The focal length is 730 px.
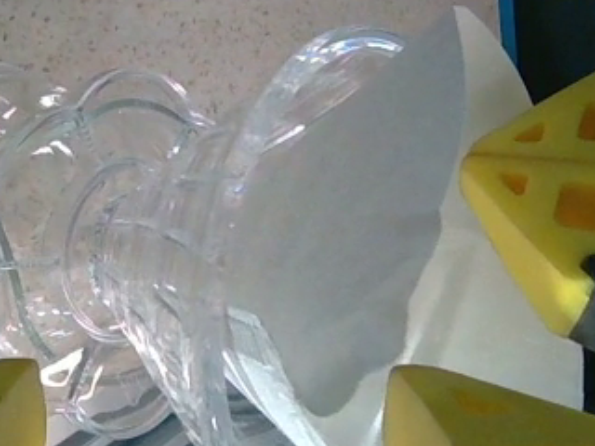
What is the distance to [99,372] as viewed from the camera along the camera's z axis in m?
0.309

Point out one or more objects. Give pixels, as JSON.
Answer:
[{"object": "clear glass dripper", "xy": [149, 249]}]

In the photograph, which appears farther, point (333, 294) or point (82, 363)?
point (82, 363)

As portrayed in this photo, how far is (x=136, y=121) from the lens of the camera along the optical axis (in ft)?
1.039

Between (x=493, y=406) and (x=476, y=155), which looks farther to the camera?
(x=476, y=155)

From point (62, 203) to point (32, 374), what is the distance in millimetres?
212

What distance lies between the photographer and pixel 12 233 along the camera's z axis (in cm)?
27.1

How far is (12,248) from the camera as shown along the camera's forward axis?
271 millimetres

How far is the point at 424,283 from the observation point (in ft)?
0.365

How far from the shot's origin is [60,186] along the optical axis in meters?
0.286

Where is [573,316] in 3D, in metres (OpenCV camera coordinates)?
(0.050, 0.017, 0.142)

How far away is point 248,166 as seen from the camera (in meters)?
0.116

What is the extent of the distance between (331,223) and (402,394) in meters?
0.032

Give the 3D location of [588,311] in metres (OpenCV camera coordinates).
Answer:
(0.051, 0.015, 0.139)

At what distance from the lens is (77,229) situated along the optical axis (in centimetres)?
29.2

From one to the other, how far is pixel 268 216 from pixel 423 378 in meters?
0.037

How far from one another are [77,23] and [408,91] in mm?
206

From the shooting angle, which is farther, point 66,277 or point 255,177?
point 66,277
